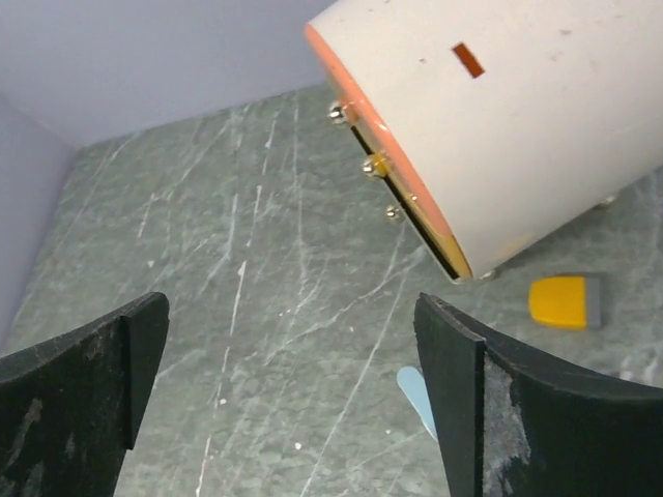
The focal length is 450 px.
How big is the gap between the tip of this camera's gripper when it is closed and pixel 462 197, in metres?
0.16

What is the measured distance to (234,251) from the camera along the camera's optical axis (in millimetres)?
603

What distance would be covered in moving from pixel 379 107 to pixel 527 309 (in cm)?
25.7

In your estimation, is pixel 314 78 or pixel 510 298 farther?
pixel 314 78

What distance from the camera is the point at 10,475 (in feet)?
0.23

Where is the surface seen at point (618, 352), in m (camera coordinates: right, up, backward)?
(0.233, -0.085, -0.375)

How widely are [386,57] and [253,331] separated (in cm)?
37.2

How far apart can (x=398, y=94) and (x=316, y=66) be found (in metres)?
0.41

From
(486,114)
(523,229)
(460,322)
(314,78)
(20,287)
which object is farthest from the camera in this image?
(20,287)

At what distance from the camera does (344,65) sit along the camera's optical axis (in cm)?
27.3

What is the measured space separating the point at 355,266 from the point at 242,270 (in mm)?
159

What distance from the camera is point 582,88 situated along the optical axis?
0.25 metres

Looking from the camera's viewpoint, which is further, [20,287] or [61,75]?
[20,287]

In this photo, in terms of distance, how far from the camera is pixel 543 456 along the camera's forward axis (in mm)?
72

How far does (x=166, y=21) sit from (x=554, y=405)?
664 millimetres

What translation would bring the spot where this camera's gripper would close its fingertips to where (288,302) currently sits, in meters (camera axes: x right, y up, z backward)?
(-0.038, -0.047, -0.385)

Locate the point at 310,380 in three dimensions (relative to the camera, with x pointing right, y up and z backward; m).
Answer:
(-0.023, -0.142, -0.483)

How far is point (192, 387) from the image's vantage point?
548 mm

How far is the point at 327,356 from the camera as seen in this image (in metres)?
0.48

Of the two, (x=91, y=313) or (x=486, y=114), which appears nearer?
(x=486, y=114)

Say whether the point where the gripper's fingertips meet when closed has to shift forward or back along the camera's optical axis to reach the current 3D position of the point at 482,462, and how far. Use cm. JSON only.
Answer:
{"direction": "back", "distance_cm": 5.4}

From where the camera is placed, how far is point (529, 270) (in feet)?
1.41

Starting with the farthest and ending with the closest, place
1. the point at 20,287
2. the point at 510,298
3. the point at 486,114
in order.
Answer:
the point at 20,287, the point at 510,298, the point at 486,114

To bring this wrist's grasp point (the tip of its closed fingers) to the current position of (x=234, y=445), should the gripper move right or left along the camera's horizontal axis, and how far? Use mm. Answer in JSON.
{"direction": "left", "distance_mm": 94}

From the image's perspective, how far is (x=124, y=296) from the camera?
66.6 cm

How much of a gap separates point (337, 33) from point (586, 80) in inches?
5.79

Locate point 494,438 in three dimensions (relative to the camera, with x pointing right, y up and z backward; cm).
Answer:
(3.2, -3.7, -8.9)
